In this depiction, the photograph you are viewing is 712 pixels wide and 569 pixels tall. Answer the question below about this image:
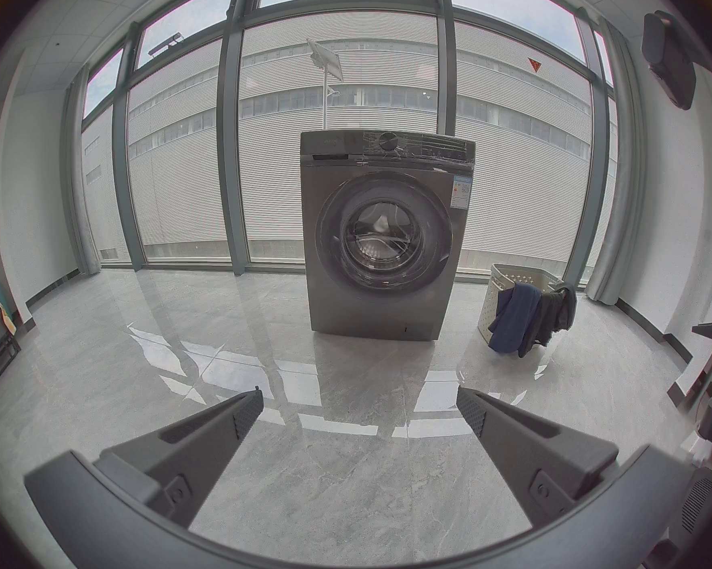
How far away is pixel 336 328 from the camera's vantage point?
0.933 metres

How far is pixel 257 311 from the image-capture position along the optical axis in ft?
3.657

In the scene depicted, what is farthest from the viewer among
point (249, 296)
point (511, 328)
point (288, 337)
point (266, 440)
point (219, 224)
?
point (219, 224)

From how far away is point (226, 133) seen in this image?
1.107 m

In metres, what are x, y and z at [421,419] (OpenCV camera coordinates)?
(0.210, 0.437, 0.587)

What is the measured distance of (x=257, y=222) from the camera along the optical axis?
150.7cm

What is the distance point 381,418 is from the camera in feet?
1.957

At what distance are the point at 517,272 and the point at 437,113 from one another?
42.73 inches

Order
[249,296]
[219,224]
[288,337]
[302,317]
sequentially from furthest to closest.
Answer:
[219,224] > [249,296] > [302,317] > [288,337]

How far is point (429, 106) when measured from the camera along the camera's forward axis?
104.5cm

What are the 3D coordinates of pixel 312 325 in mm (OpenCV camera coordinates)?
(-201, 191, 943)

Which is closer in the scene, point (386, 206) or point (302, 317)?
point (386, 206)

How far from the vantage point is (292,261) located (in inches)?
63.91

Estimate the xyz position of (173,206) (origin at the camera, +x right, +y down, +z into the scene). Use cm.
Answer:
(-162.2, -69.8, 143.3)

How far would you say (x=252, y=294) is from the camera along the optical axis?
1.284 metres

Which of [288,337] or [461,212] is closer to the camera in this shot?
[461,212]

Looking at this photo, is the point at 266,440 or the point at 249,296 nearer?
the point at 266,440

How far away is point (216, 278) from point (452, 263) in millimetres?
1658

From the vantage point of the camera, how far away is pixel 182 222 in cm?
149.6

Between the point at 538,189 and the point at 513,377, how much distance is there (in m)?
1.462

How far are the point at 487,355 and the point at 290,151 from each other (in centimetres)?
167.9

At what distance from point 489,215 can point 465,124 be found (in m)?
0.674

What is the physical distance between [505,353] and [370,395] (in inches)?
24.33
